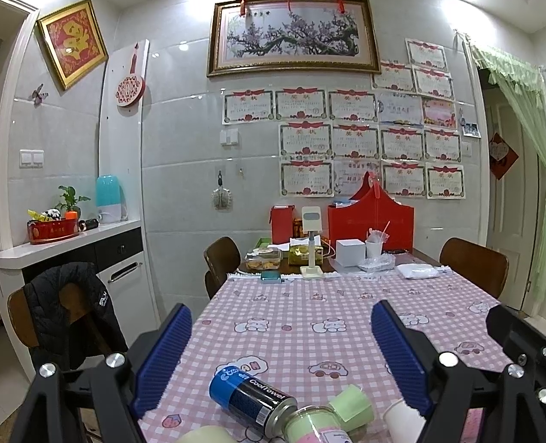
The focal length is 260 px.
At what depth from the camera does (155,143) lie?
1.408 meters

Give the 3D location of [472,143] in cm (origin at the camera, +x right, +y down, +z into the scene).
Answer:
(120.7, -49.6, 122.7)

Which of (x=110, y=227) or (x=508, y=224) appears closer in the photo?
(x=110, y=227)

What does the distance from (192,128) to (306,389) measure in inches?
54.59

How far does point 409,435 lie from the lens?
19.3 cm

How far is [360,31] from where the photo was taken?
119.0 centimetres

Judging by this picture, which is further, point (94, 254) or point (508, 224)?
point (508, 224)

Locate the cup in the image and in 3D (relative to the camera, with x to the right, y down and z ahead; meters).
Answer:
(404,424), at (0.150, 0.231, 0.208)

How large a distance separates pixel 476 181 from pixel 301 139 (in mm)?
1107

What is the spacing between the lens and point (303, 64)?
49.46 inches

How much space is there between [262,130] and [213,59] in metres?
0.538

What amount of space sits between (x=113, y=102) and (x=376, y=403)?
1892mm

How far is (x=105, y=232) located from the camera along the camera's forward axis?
3.684 ft

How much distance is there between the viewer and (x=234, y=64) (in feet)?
4.239

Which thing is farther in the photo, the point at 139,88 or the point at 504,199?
the point at 504,199

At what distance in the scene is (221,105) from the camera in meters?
1.346

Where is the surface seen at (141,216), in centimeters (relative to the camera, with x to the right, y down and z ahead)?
(-79.2, -3.9, 145.5)

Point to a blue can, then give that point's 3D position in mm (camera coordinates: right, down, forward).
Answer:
(251, 398), at (-28, 217, 273)

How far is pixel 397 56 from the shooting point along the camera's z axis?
120.5 centimetres
